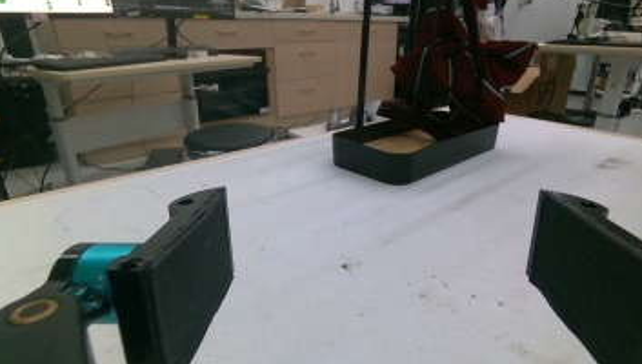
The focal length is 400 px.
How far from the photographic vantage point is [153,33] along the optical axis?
2306mm

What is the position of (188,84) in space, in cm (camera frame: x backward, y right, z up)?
(-191.0, -62.4, 45.9)

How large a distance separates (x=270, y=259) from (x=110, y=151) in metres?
2.409

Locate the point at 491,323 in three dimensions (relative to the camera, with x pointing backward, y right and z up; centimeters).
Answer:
(-18.9, 8.5, -7.0)

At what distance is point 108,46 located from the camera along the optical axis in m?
2.195

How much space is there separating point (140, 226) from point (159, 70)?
1.226m

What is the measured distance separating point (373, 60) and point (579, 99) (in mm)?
2038

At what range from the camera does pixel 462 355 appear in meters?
0.170

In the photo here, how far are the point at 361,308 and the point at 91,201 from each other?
0.829ft

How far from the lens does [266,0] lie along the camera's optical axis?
9.539 ft

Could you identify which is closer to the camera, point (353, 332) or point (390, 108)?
point (353, 332)

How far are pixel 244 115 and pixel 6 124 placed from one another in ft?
4.329

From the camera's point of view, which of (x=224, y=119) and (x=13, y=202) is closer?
(x=13, y=202)

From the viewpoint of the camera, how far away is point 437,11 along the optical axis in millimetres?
434

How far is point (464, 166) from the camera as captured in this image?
0.400 metres

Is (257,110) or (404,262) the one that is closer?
(404,262)

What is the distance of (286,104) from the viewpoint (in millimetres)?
2978

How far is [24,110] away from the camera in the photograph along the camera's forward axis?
84.78 inches

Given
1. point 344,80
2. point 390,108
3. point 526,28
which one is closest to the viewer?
point 390,108

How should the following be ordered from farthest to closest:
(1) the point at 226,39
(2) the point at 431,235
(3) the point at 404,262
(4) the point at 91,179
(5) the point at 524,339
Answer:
(1) the point at 226,39
(4) the point at 91,179
(2) the point at 431,235
(3) the point at 404,262
(5) the point at 524,339

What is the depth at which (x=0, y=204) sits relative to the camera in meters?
0.334

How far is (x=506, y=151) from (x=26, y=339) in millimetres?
470

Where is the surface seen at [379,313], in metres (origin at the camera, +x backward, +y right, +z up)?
(-0.198, 0.030, -0.067)
